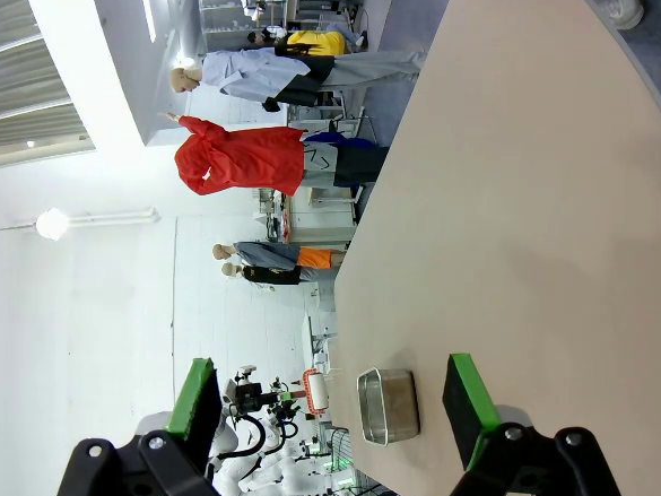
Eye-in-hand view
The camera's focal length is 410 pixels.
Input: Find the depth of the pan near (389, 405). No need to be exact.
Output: Approximately 57cm.
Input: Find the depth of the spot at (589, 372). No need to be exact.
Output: Approximately 24cm.
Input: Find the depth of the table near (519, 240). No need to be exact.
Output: Approximately 33cm.
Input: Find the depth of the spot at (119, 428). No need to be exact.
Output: Approximately 473cm.
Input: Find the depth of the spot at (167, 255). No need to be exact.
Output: Approximately 559cm.
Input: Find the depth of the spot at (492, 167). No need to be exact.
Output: Approximately 37cm.
